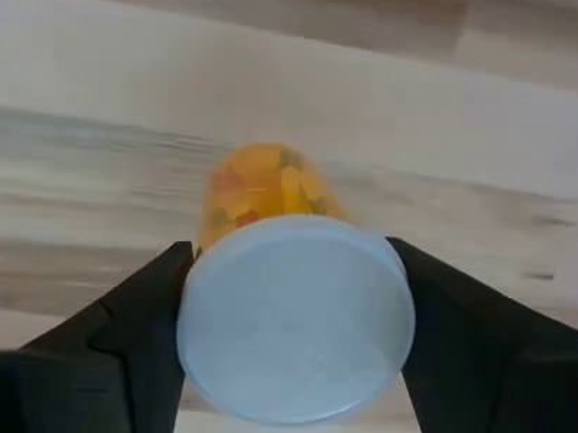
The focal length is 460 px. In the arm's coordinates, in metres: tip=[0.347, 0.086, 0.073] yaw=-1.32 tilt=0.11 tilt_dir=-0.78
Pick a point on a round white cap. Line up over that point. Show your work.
Round white cap: at (296, 318)
Spot straight below the gripper: (282, 263)
Offset right in the image: about -0.003 m
Offset up in the image: about 0.004 m
Image right, in the arm's axes = (cos(yaw), sin(yaw)) = (cos(-1.32), sin(-1.32)) = (0.248, -0.969)
Image up, in the arm's axes = (-sin(yaw), cos(yaw)) = (0.969, 0.248)
Move = offset right * image right + offset up * image up = -0.003 * (0.248, -0.969) + 0.004 * (0.969, 0.248) = (0.003, 0.004) m
Target = tip + move = (0.347, 0.086) + (0.003, 0.004) = (0.350, 0.090) m
Length of the move = sqrt(0.003^2 + 0.004^2) = 0.005 m
Lined up before the move (within 0.02 m)? 0.005 < 0.02, so yes
